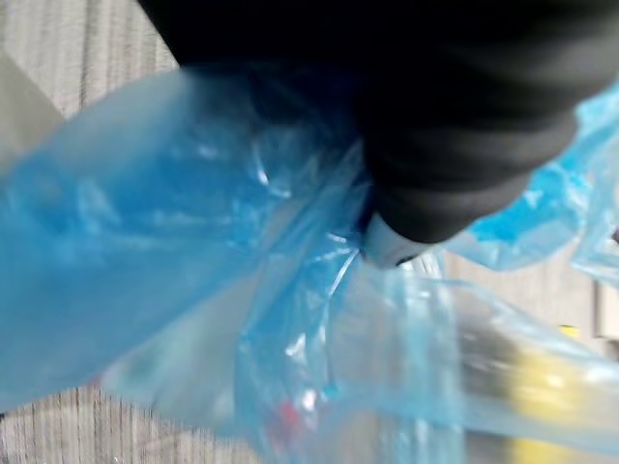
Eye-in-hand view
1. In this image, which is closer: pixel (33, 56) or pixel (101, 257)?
pixel (101, 257)
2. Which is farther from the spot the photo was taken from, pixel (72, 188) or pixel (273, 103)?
pixel (72, 188)
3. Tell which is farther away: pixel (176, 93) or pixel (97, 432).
pixel (97, 432)
